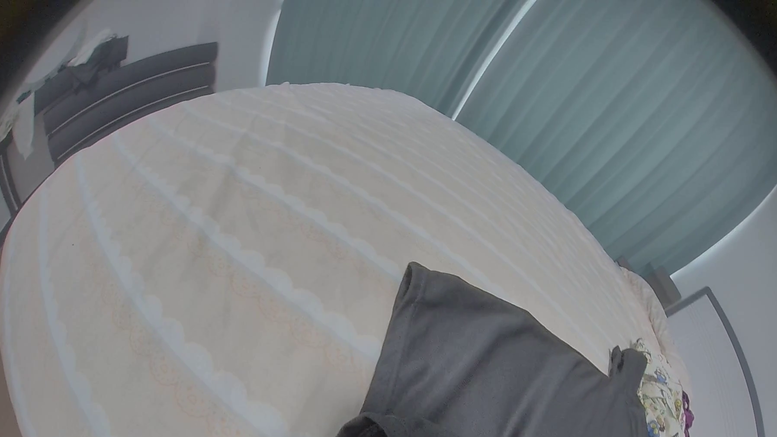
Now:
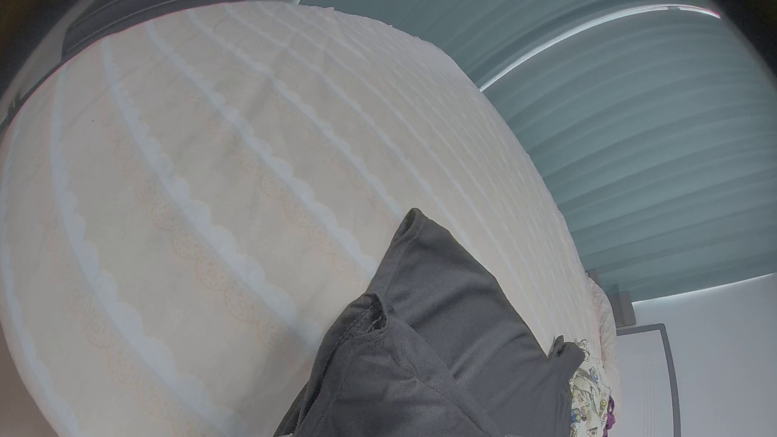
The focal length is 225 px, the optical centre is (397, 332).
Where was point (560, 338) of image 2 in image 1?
[616, 348]
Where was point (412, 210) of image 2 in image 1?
[410, 266]
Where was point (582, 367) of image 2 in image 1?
[647, 372]
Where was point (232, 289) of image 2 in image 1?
[215, 414]
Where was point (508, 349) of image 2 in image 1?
[565, 389]
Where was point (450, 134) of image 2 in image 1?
[434, 169]
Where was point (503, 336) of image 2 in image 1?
[556, 376]
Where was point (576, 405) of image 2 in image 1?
[651, 417]
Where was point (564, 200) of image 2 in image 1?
[569, 197]
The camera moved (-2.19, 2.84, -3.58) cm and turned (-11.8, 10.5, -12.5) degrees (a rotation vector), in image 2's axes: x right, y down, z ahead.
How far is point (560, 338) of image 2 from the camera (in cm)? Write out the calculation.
Same point in image 1: (616, 348)
Lens distortion: too large to triangulate
Estimated depth ≈ 43.4 cm
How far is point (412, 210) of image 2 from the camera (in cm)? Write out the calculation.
Same point in image 1: (410, 266)
Lens distortion: too large to triangulate
Estimated depth ≈ 21.1 cm
